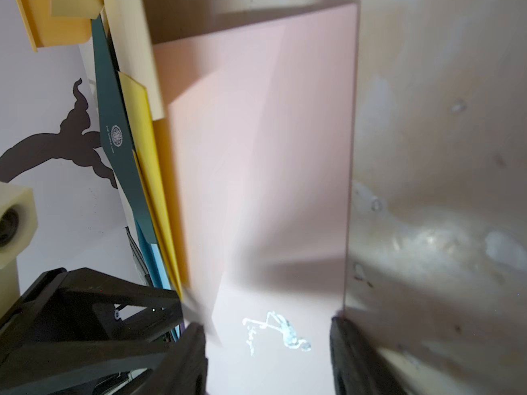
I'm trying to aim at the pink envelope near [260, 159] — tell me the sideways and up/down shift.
Go 4 mm to the left and 51 mm up.
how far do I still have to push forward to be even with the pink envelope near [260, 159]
29 mm along the approach axis.
